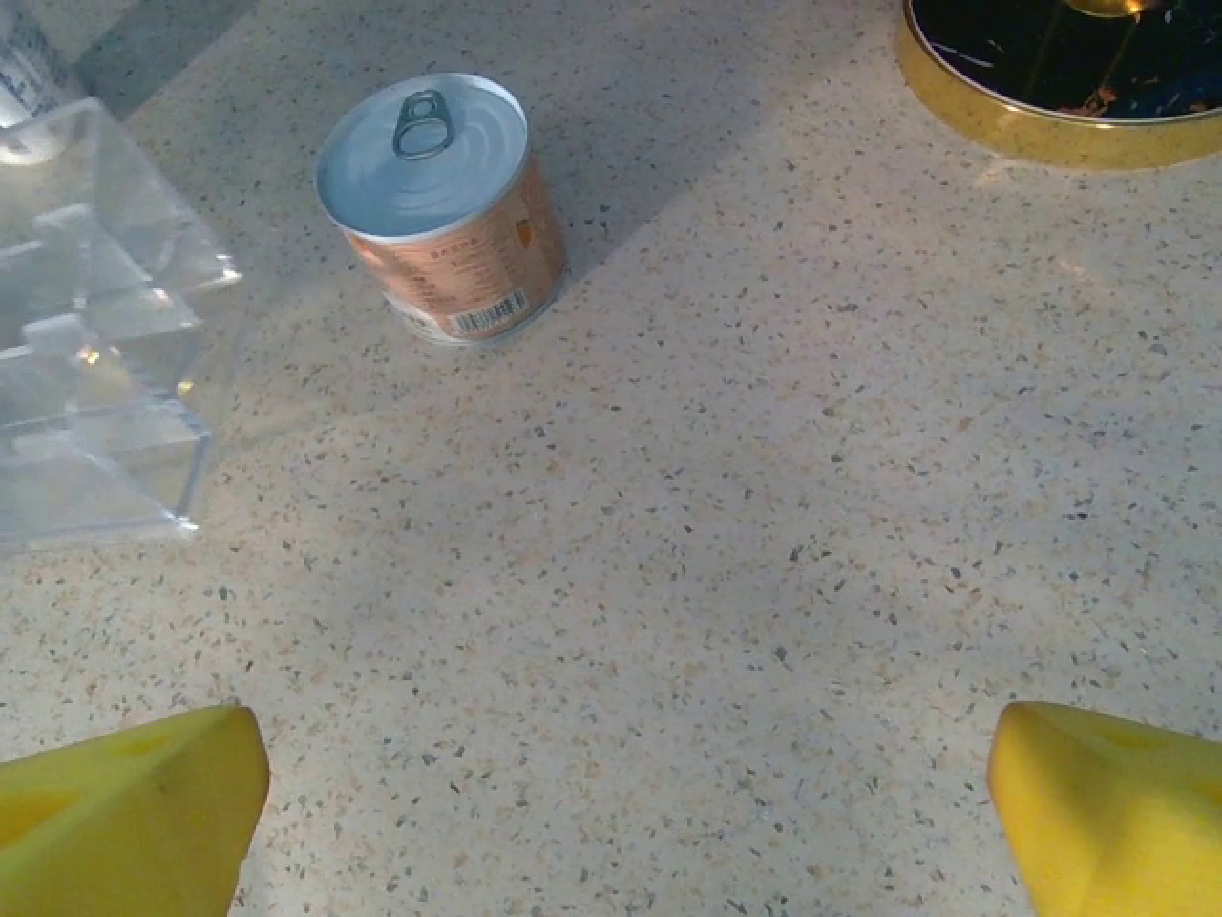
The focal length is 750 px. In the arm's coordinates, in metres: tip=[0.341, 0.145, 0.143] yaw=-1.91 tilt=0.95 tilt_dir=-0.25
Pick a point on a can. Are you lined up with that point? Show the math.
Can: at (430, 180)
Where the gripper would land, going straight down: (686, 807)
Gap right in the image ≈ -0.071 m
Gap up in the image ≈ 0.186 m
Image right, in the arm's axes = (cos(yaw), sin(yaw)) = (cos(-1.91), sin(-1.91)) = (-0.333, -0.943)
Image up, in the arm's axes = (-sin(yaw), cos(yaw)) = (0.943, -0.333)
Move = gap right × image right + gap up × image up = -0.071 × (-0.333, -0.943) + 0.186 × (0.943, -0.333) = (0.199, 0.005) m
New position = tip + move = (0.341, 0.145) + (0.199, 0.005) = (0.540, 0.150) m
Length of the move = √(0.199² + 0.005²) = 0.199 m
Lined up (within 0.02 m)? 0.199 ≥ 0.02, so no
